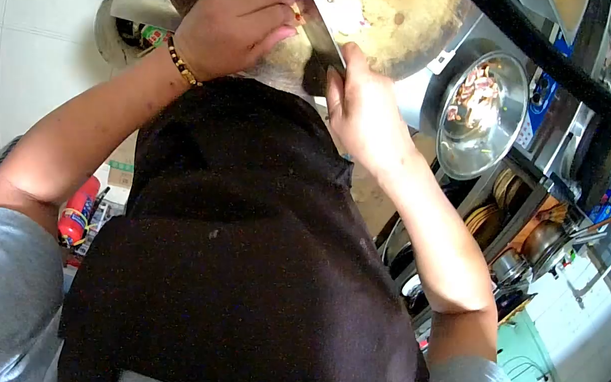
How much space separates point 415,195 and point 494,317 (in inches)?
7.04

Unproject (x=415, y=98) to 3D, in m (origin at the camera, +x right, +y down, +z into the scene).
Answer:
(0.206, -0.161, 0.521)

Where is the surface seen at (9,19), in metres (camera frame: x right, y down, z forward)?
(-1.141, -0.667, 0.632)

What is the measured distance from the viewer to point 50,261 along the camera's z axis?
163mm

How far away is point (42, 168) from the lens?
0.182m

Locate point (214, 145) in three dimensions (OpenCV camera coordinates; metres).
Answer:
(-0.097, -0.048, 0.316)

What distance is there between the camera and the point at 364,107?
0.827 feet

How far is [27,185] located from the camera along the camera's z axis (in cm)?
17.7

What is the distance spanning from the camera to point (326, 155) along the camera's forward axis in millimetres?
329

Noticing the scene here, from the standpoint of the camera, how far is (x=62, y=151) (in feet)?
0.625

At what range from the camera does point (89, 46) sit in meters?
0.920

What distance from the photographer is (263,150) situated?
319 mm

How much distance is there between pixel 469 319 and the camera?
0.276m
